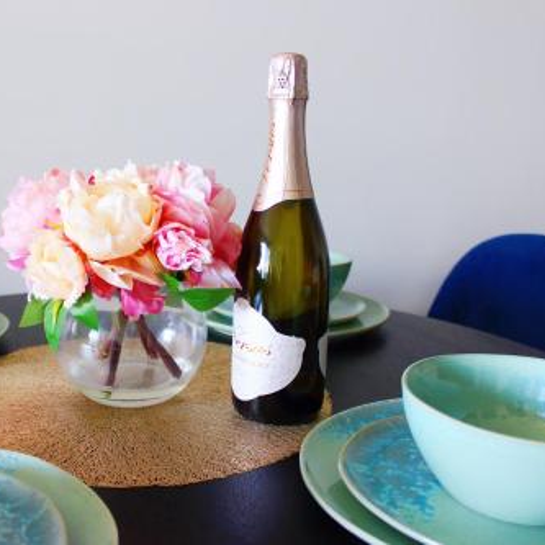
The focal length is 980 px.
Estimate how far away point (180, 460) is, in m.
0.778
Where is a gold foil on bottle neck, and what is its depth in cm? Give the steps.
Pixel: (285, 135)
Edges: (280, 202), (290, 53)
Size in the image = sqrt((290 - 280)^2 + (202 - 53)^2) = 149 px
Actual size: about 12.9 cm
Distance = focal length * actual size / size in the image = 980 * 12.9 / 149 = 84.8 cm
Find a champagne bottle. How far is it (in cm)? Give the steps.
Pixel: (283, 272)
Edges: (277, 423), (287, 53)
Size in the image = sqrt((287 - 277)^2 + (423 - 53)^2) = 370 px
Actual size: about 32.2 cm
Distance = focal length * actual size / size in the image = 980 * 32.2 / 370 = 85.3 cm
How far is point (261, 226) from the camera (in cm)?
87.8
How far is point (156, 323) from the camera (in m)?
0.903
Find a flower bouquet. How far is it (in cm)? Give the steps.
Pixel: (123, 272)
Edges: (102, 171), (151, 403)
Size in the image = sqrt((151 - 102)^2 + (403 - 171)^2) = 237 px
Actual size: about 19.8 cm
Distance = focal length * actual size / size in the image = 980 * 19.8 / 237 = 81.9 cm
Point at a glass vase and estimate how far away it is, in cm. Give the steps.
Pixel: (133, 354)
Edges: (59, 364), (205, 344)
Size in the image = sqrt((205 - 59)^2 + (364 - 344)^2) = 147 px
Actual size: about 13.4 cm
Distance = focal length * actual size / size in the image = 980 * 13.4 / 147 = 89.3 cm
